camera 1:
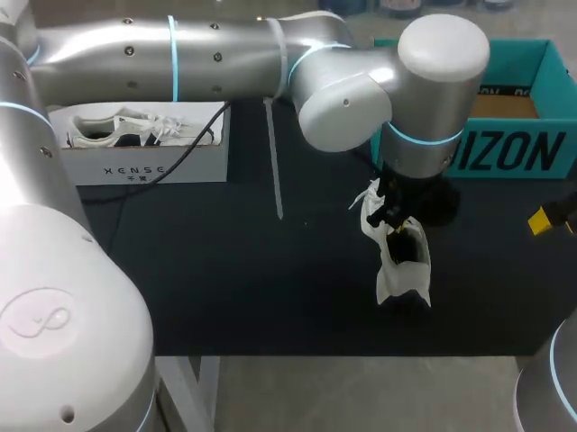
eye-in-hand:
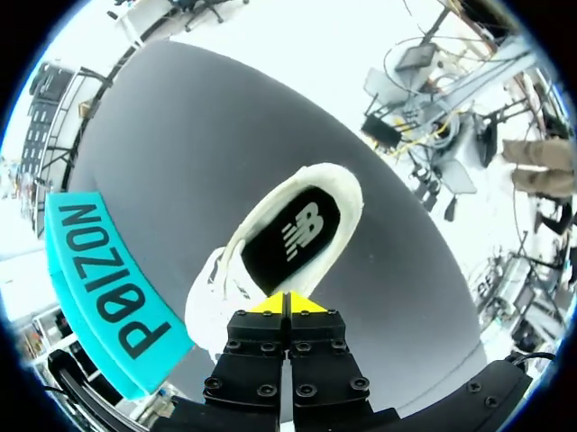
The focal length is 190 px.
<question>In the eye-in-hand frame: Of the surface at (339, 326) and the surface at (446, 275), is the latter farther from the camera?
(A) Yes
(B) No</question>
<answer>A</answer>
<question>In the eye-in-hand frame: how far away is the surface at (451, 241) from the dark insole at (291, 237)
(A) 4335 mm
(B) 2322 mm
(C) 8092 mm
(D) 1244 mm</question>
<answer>D</answer>
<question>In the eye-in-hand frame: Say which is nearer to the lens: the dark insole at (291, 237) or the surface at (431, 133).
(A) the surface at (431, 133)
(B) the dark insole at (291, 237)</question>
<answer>B</answer>
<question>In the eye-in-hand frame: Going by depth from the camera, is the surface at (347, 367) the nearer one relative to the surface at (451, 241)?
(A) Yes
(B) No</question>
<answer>A</answer>
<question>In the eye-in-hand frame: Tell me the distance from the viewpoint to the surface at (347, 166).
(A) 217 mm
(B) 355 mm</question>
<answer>A</answer>
